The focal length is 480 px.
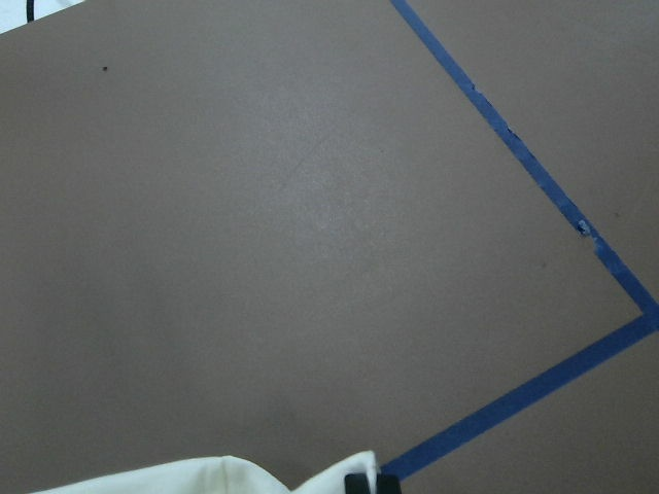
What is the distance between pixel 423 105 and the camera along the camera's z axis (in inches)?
12.37

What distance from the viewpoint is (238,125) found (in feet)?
1.037

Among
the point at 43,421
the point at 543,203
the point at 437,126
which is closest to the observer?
the point at 43,421

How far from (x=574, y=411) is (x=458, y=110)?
19.0 centimetres

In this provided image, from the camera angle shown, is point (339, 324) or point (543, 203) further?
point (543, 203)

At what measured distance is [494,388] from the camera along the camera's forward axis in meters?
0.241

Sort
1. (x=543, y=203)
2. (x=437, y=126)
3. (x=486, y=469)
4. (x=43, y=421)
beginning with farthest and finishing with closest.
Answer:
1. (x=437, y=126)
2. (x=543, y=203)
3. (x=43, y=421)
4. (x=486, y=469)

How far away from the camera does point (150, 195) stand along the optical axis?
29.8 cm

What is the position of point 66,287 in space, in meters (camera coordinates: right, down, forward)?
(-0.153, 0.024, 0.276)

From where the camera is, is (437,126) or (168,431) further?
(437,126)

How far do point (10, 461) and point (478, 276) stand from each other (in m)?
0.262

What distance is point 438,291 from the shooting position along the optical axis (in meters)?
0.263

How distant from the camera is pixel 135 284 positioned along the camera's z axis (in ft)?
0.898

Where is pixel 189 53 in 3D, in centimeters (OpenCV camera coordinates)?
(-10.2, -13.9, 34.4)

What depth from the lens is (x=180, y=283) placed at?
273mm

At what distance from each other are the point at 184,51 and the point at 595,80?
0.934ft

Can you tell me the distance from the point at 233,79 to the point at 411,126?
5.06 inches

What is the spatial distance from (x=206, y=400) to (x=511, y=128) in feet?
0.800

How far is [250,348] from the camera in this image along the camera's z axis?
0.255 metres

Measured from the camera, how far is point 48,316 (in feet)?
0.882

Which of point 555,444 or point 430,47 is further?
point 430,47

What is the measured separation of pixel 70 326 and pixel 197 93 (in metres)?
0.172

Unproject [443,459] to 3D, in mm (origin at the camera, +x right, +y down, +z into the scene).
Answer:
(54, 103, 229)
